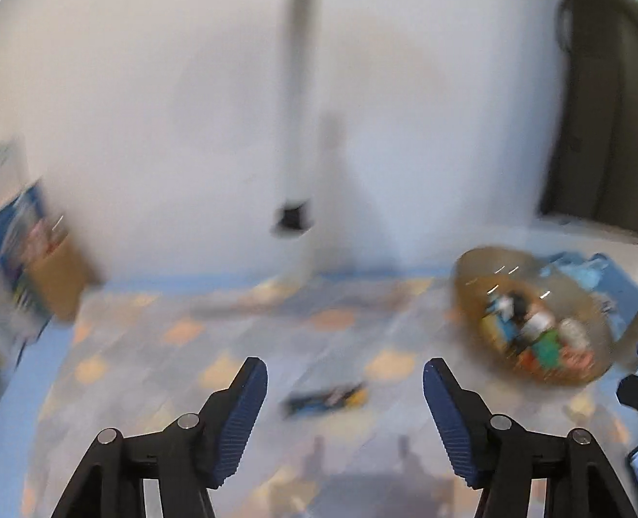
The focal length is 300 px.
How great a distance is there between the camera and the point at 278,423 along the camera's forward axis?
25.3 centimetres

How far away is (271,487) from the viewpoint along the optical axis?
0.648ft

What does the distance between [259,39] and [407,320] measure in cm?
40.6

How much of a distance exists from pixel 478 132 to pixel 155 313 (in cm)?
51.9

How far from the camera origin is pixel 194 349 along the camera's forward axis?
12.55 inches

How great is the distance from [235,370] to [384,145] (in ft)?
1.09

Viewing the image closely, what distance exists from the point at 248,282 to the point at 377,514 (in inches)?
14.39

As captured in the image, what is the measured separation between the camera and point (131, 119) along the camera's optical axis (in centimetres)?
30.8

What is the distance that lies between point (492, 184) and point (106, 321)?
24.49 inches

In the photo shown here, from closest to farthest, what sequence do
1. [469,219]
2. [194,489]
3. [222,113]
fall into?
[194,489] < [222,113] < [469,219]

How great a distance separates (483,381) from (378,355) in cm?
13.3

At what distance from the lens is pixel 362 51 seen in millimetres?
301

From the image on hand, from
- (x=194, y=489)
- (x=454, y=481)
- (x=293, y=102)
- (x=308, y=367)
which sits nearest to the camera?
(x=194, y=489)

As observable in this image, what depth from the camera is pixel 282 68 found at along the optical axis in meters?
0.31

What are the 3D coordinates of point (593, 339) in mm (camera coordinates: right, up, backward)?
(395, -106, -281)

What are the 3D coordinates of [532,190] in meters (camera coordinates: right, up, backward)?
(0.373, 0.132, -0.419)

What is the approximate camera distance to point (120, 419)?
23.2cm

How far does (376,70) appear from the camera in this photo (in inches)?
12.42

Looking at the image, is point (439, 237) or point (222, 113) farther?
point (439, 237)

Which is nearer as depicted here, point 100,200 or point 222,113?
point 222,113

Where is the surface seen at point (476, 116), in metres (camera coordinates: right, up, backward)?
(0.220, 0.212, -0.351)

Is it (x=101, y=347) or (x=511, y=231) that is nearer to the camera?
(x=101, y=347)

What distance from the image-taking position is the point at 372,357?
12.83 inches
